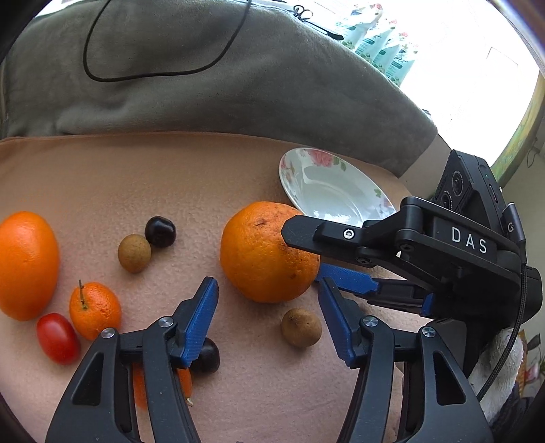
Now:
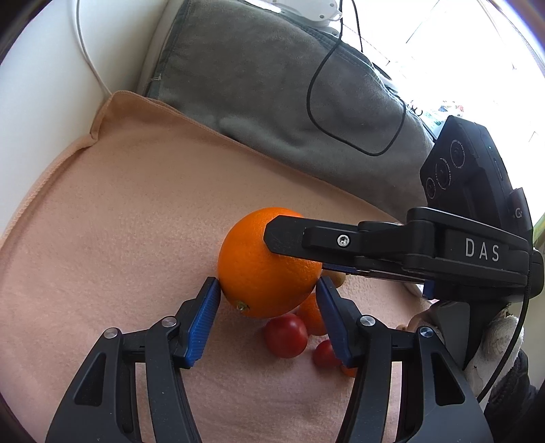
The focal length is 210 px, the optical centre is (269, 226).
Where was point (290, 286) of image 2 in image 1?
moved
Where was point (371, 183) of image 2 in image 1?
[233, 109]
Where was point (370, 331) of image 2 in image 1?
on the gripper
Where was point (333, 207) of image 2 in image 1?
[182, 157]
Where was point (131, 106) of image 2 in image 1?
out of view
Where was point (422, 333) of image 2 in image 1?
on the gripper
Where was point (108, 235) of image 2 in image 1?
out of view
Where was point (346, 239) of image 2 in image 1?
moved
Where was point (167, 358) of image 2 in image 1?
on the gripper
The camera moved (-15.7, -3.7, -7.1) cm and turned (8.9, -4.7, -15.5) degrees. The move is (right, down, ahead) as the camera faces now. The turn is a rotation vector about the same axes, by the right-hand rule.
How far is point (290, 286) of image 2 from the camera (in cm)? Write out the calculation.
In image 1: it moved, so can't triangulate
Depth: about 10.4 cm
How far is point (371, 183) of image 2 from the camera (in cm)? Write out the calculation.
In image 1: (233, 109)
Lens distortion: too large to triangulate
Depth: about 30.8 cm
